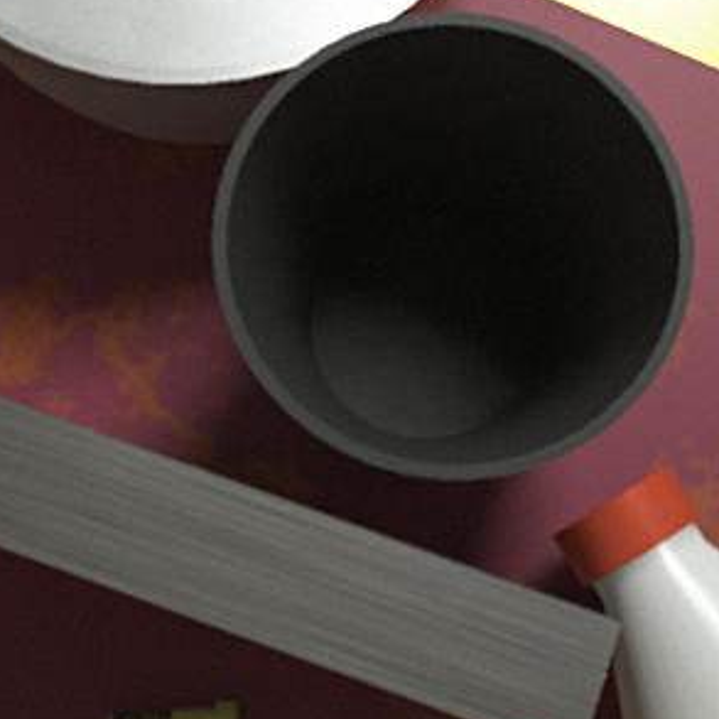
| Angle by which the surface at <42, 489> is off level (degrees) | 0 |
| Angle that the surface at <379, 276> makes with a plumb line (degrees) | 90 |
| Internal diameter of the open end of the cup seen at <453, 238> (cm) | 8.6 |
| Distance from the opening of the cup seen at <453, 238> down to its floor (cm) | 8.6 |
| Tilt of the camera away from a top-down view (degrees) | 10 |
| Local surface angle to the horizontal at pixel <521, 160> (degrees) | 79 |
